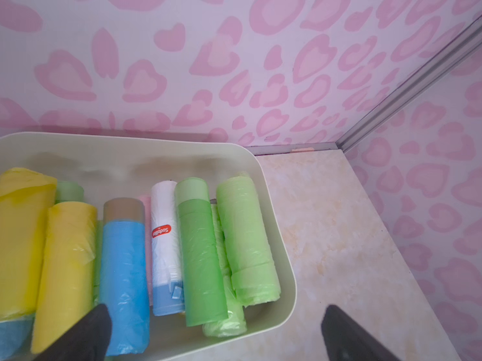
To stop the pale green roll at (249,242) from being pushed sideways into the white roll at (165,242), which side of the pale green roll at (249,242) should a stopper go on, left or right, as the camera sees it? Left.
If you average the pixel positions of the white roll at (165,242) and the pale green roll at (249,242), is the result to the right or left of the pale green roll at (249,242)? Left.
